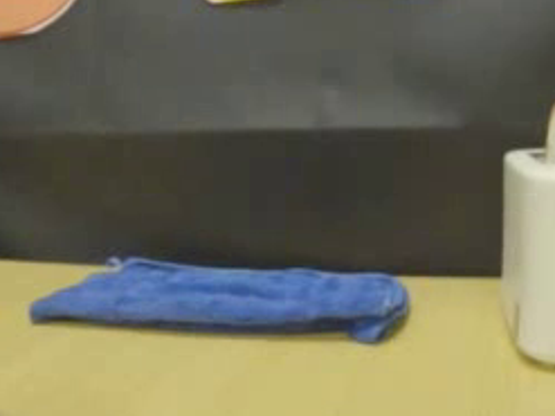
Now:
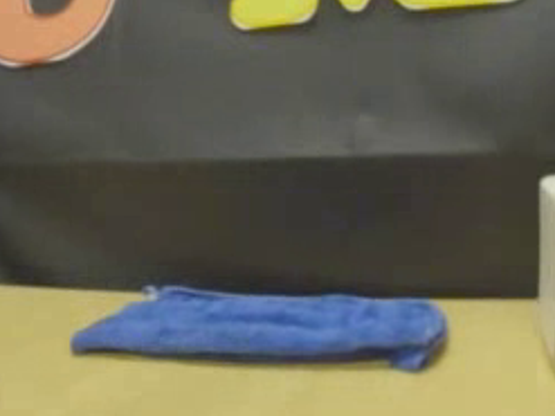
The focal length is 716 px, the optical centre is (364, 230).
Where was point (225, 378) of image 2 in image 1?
[179, 347]
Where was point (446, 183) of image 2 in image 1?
[410, 157]
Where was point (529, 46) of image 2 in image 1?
[496, 22]
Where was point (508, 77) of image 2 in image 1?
[475, 53]
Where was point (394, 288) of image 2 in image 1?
[357, 263]
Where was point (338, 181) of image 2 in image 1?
[302, 155]
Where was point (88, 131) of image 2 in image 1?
[57, 105]
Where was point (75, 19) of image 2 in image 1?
out of view
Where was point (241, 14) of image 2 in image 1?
out of view
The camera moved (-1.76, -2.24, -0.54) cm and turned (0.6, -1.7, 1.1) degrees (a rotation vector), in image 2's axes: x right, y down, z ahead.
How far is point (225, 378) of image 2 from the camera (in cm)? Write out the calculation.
In image 1: (179, 347)
Lens distortion: too large to triangulate
Depth by eye: about 59.5 cm
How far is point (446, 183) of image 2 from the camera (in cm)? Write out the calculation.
In image 1: (410, 157)
Lens distortion: too large to triangulate
Depth by eye: about 75.0 cm
